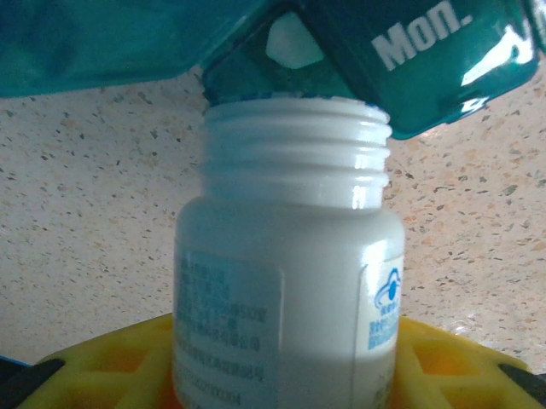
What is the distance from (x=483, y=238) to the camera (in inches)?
4.78

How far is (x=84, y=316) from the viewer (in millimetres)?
257

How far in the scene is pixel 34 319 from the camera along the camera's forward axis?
0.933ft

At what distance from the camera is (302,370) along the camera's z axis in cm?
5.3

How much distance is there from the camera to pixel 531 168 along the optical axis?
98 mm

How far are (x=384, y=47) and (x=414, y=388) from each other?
6.2cm

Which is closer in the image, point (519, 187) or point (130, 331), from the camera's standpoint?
point (130, 331)

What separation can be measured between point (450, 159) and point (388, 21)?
0.056 metres

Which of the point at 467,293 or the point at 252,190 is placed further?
the point at 467,293

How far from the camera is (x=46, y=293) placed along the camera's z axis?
0.775ft

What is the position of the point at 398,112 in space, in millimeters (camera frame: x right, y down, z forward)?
(27, -19, 70)

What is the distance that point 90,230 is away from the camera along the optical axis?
166 mm

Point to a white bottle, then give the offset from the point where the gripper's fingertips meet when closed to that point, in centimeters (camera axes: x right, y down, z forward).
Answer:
[281,282], offset (0.0, -2.2, -4.2)

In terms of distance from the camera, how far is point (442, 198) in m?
0.112

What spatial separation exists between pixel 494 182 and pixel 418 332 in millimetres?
59

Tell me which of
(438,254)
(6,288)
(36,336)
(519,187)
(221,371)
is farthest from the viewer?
(36,336)

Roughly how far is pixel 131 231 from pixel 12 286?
0.500ft

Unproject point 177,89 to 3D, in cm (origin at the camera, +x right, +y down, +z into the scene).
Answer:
(-2.9, -3.5, 10.0)
